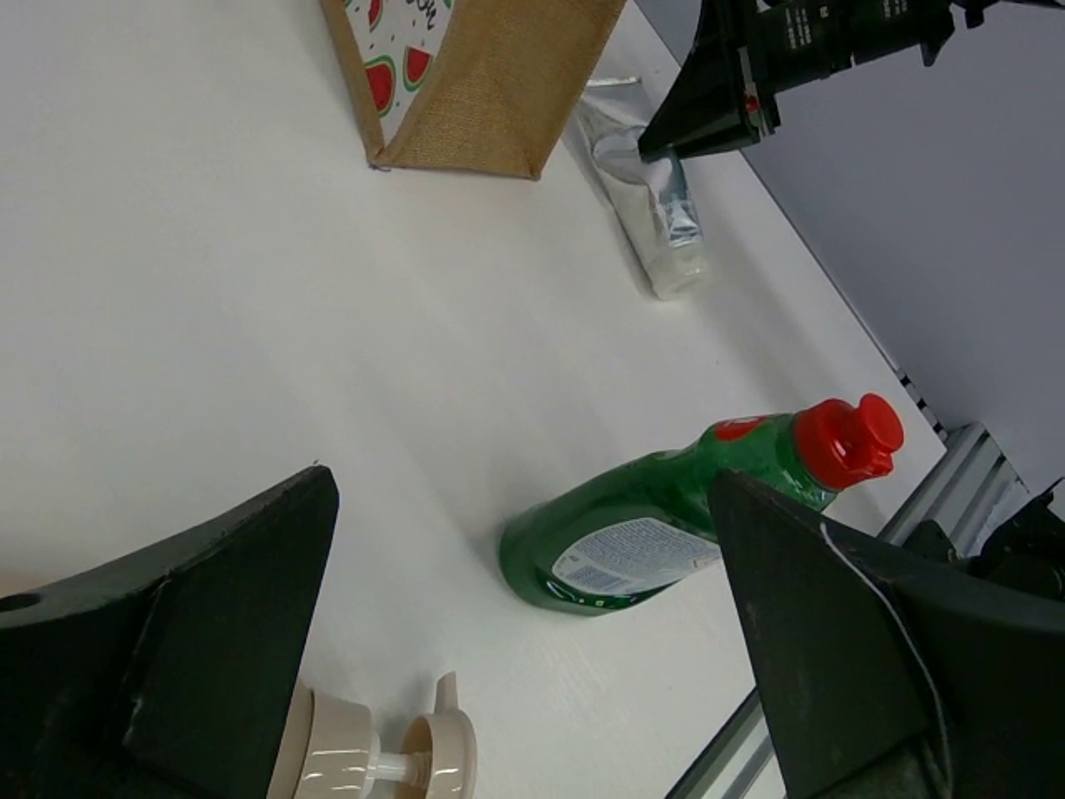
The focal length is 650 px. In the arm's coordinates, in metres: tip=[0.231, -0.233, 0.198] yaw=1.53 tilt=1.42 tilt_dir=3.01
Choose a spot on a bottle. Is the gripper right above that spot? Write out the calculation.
Bottle: pixel (608, 545)
Spot straight below the gripper: (328, 630)
Error right in the image ~ 0.093 m
Error up in the image ~ 0.031 m
Image right, in the arm's axes = (cos(yaw), sin(yaw)) = (cos(1.53), sin(1.53)) = (0.041, 0.999)
Image up, in the arm's axes = (-sin(yaw), cos(yaw)) = (-0.999, 0.041)
Move = error right * image right + error up * image up = 0.093 * (0.041, 0.999) + 0.031 * (-0.999, 0.041) = (-0.027, 0.094) m
Goal = tip + move = (0.231, -0.233) + (-0.027, 0.094) = (0.204, -0.139) m
Distance to move = sqrt((-0.027)**2 + 0.094**2) = 0.098 m
Lined up (within 0.02 m)? 0.098 >= 0.02, so no
